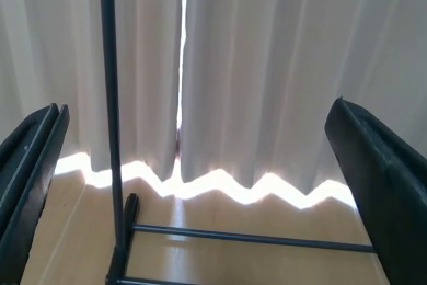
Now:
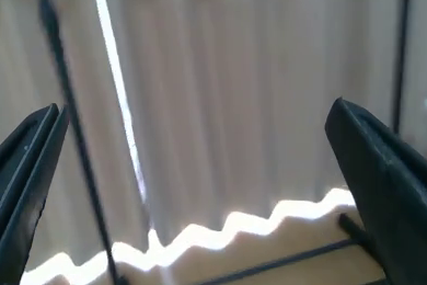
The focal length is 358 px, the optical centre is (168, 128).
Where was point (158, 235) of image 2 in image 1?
[181, 169]
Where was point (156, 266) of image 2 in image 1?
[171, 196]
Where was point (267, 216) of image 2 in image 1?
[307, 191]
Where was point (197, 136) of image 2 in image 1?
[258, 77]
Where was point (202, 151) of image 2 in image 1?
[257, 96]
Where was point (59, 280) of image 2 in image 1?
[77, 174]
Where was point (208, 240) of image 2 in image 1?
[234, 191]
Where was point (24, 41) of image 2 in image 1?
out of view
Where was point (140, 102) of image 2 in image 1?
[203, 18]
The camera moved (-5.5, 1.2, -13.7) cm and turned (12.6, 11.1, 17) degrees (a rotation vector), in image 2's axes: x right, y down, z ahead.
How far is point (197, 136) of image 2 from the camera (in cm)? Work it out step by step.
Same point in image 1: (258, 77)
Lens distortion: small
With the camera's turn undone = (258, 77) rotated by (-12.6, -11.1, -17) degrees = (180, 142)
Shift in x = 180 - 197 = -17 px
Pixels from centre = 180 - 168 = 12 px
Depth = (focal length * move right - pixels from centre * move ahead) / shift = (358 * (-5.5) - 12 * (-13.7)) / (-17) = (-1969 - (-164.4)) / (-17) = -1804.6 / (-17) = 106.2 cm
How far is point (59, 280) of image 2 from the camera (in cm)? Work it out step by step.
Same point in image 1: (77, 174)
Lens distortion: small
With the camera's turn undone = (77, 174) rotated by (-12.6, -11.1, -17) degrees = (23, 303)
Shift in x = 23 - 59 = -36 px
Pixels from centre = 23 - 168 = -145 px
Depth = (focal length * move right - pixels from centre * move ahead) / shift = (358 * (-5.5) - (-145) * (-13.7)) / (-36) = (-1969 - 1986.5) / (-36) = -3955.5 / (-36) = 109.9 cm
